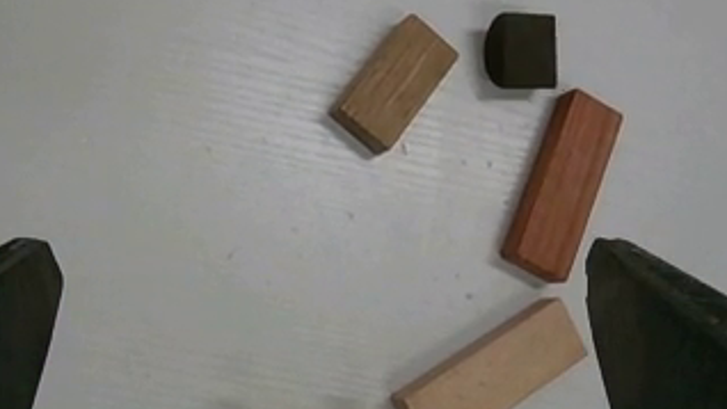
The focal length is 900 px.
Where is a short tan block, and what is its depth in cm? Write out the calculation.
Position in the image: (396, 83)
Opposite edges: (364, 61), (424, 106)
Size in pixels = √((424 - 364)² + (106 - 61)²) = 75 px
Real size ≈ 3.4 cm
Distance from the camera = focal length · real size / size in pixels = 900 · 3.4 / 75 = 40.8 cm
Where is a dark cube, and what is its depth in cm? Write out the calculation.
Position in the image: (520, 46)
Opposite edges: (520, 12), (520, 87)
Size in pixels = 87 - 12 = 75 px
Real size ≈ 3.5 cm
Distance from the camera = focal length · real size / size in pixels = 900 · 3.5 / 75 = 42.0 cm
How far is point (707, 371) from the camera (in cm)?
10.0
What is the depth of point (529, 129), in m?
0.430
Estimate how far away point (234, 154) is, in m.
0.379
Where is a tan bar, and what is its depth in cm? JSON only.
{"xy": [492, 375], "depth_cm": 38.8}
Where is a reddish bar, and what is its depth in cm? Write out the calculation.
Position in the image: (563, 183)
Opposite edges: (530, 273), (594, 100)
Size in pixels = √((594 - 530)² + (273 - 100)²) = 184 px
Real size ≈ 9.0 cm
Distance from the camera = focal length · real size / size in pixels = 900 · 9.0 / 184 = 44.0 cm
